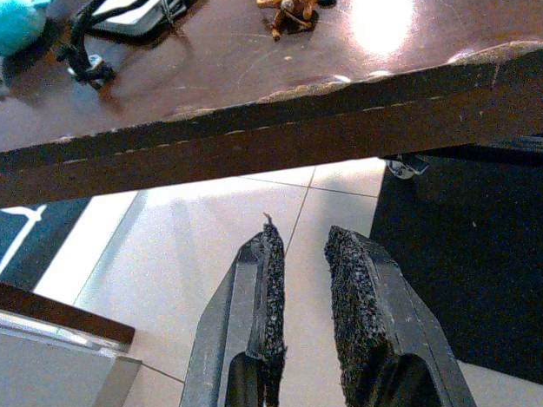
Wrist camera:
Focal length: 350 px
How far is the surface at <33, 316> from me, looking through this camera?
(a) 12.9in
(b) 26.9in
(b)
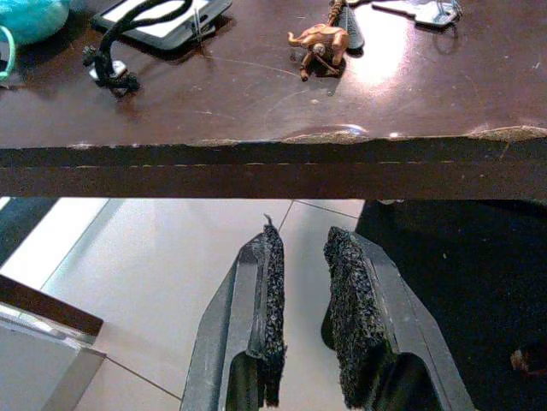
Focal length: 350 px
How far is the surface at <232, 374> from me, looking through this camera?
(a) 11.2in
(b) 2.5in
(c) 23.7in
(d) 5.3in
(b)
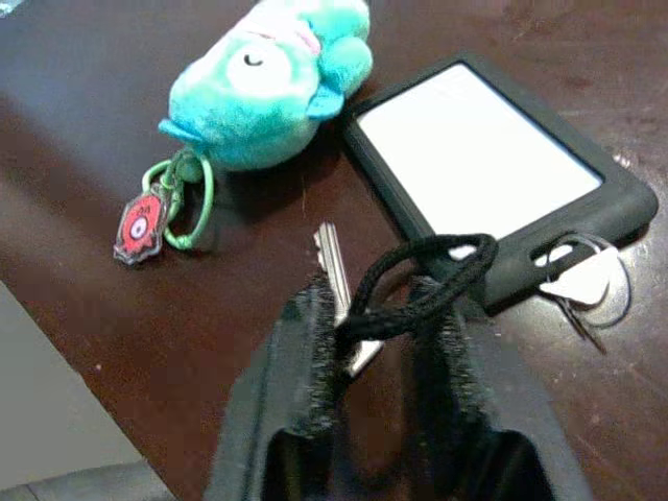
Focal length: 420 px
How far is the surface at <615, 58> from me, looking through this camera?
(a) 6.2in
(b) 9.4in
(a)
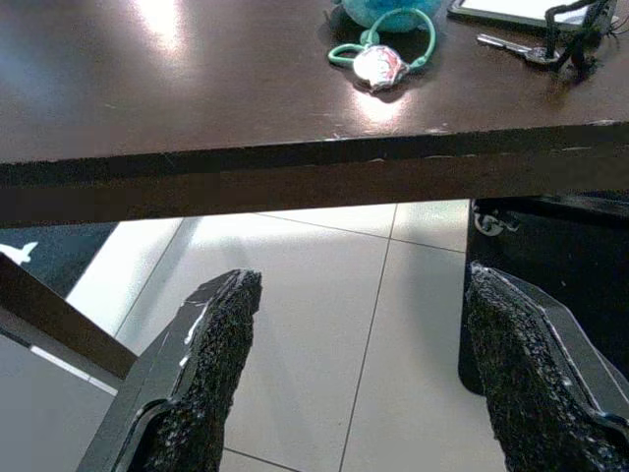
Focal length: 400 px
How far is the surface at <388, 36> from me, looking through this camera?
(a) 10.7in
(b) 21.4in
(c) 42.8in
(a)
